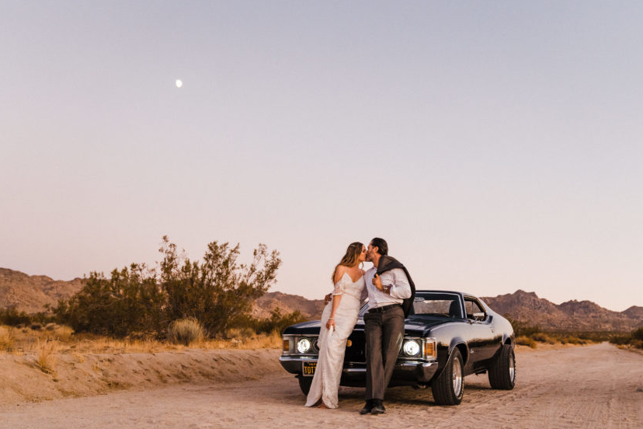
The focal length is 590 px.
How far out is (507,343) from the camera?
11.2 metres

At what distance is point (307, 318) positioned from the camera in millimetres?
31383

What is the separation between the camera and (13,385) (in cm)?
944

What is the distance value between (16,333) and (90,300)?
339cm

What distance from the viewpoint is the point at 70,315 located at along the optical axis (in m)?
24.3

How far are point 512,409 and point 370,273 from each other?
275 cm

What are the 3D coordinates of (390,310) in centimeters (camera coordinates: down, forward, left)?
(131, 798, -94)

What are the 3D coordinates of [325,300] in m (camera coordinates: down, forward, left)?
(1.24, 8.46, -0.06)

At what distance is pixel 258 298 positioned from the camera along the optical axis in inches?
937

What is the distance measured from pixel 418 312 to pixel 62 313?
19.6 m

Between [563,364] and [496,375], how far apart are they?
1065 centimetres

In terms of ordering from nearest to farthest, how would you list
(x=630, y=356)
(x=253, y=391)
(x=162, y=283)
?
1. (x=253, y=391)
2. (x=162, y=283)
3. (x=630, y=356)

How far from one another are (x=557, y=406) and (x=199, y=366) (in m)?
8.08

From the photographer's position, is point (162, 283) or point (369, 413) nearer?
point (369, 413)

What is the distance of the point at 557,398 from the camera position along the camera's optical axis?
377 inches

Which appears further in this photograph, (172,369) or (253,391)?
(172,369)

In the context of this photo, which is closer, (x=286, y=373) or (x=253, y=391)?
(x=253, y=391)

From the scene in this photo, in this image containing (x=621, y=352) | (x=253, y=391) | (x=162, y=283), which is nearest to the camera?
(x=253, y=391)

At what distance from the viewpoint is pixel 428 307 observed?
10137 millimetres

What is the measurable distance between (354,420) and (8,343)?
34.9 ft

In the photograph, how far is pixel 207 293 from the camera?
21.8 m

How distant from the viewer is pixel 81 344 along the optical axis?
16646mm

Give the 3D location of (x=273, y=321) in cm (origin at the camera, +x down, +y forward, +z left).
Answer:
(531, 2915, 236)
